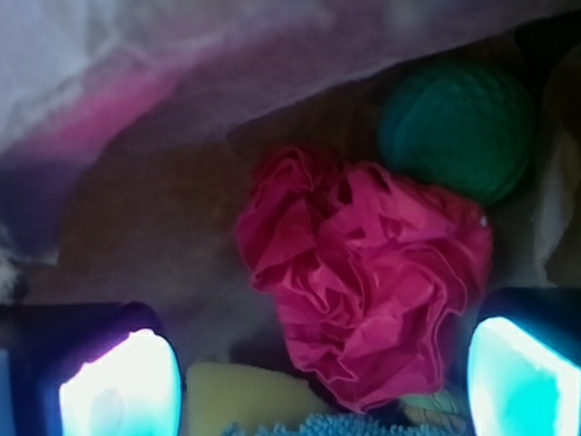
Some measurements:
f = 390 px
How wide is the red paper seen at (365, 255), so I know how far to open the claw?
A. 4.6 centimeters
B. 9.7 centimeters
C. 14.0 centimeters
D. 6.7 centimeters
A

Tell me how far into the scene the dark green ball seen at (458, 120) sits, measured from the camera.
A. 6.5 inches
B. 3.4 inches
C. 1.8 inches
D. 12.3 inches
B

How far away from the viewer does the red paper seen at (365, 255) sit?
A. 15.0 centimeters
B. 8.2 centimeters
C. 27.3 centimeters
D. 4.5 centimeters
B

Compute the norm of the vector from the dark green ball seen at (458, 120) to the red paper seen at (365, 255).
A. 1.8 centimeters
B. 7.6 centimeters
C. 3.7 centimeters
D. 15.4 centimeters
C

